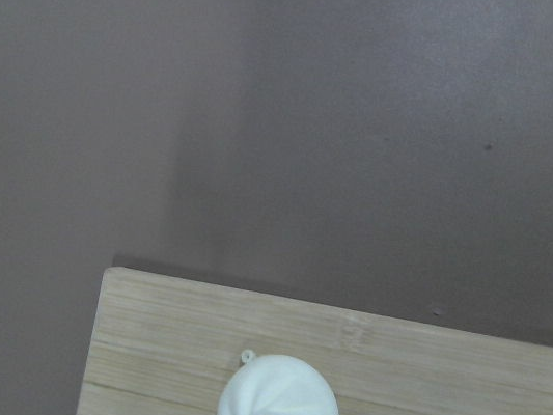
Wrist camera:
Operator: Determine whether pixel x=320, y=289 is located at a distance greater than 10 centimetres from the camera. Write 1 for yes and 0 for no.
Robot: 1
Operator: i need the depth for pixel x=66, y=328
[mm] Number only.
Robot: 295
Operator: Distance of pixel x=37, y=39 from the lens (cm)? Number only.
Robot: 31.7
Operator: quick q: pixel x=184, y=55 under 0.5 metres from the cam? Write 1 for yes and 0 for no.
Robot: 1
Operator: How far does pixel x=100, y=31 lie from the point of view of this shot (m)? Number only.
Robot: 0.310
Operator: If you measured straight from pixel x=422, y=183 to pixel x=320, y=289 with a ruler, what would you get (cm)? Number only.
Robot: 8.4
